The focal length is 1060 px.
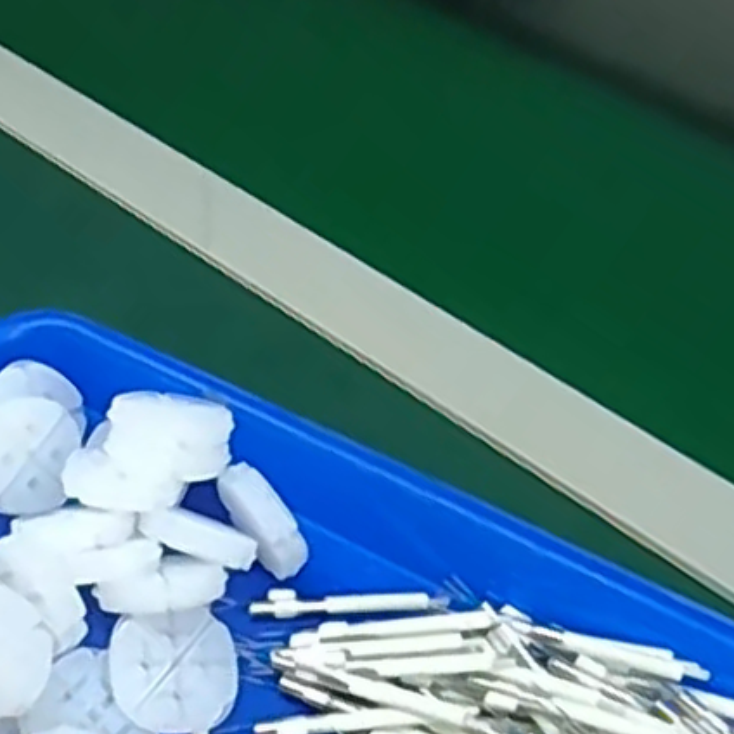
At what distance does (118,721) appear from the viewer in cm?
27.9

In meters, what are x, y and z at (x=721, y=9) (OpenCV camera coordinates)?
(0.453, -0.468, 1.447)

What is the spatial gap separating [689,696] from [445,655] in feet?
0.220

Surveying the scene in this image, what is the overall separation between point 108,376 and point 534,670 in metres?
0.154

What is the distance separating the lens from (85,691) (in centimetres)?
27.8

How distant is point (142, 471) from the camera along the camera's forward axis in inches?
11.65

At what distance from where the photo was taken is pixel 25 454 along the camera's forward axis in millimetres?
309

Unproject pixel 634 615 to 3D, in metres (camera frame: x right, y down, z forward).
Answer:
(0.076, 0.072, 0.326)

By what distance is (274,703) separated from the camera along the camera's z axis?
0.979ft

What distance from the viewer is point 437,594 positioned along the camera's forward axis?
1.071 ft

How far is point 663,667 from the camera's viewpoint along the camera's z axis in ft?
1.010

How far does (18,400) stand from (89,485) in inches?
1.52

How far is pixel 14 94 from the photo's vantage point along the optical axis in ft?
3.402

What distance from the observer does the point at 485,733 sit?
0.290m

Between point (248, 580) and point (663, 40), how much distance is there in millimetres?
1331

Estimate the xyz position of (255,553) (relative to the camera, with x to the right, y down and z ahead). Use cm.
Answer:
(-3.3, 5.4, 30.6)
